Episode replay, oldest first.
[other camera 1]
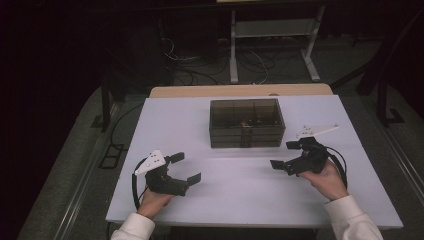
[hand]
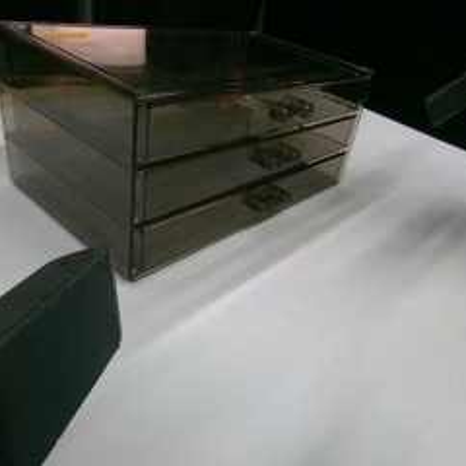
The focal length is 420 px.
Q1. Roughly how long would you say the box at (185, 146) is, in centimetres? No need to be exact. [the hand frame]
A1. About 26 centimetres

